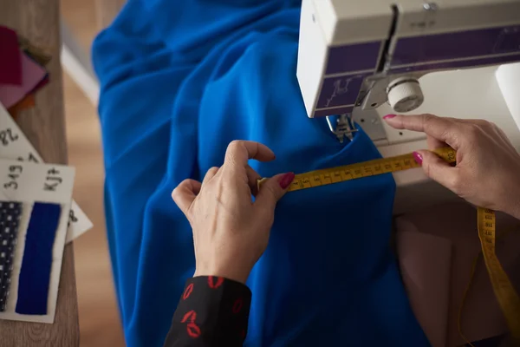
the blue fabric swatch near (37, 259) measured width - 2.7 centimeters
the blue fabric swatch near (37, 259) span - 11.0 centimeters
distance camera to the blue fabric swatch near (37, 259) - 66.7 centimeters
